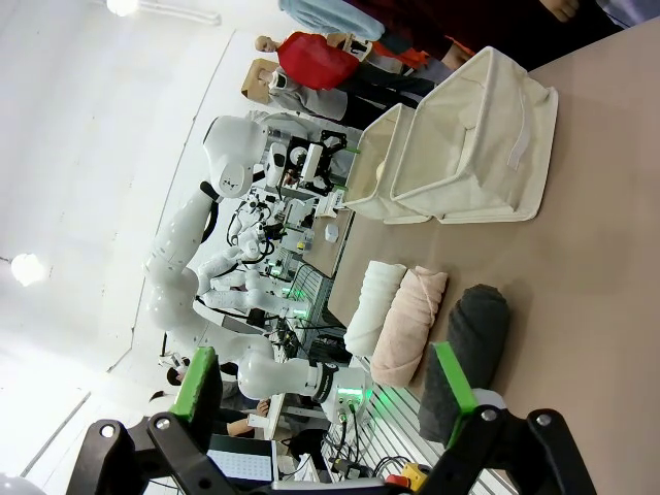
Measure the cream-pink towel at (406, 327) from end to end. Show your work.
Real size: about 21.4 cm
Edges: (387, 385), (427, 269)
Size in the image = sqrt((427 - 387)^2 + (385 - 269)^2) = 123 px
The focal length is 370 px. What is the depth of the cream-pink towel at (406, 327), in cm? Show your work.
Depth = focal length * real size / size in the image = 370 * 21.4 / 123 = 64.4 cm
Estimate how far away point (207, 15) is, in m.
4.518
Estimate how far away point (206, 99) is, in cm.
488.9
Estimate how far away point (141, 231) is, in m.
4.905
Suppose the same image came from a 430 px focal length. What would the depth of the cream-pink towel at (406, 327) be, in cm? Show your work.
Depth = focal length * real size / size in the image = 430 * 21.4 / 123 = 74.8 cm
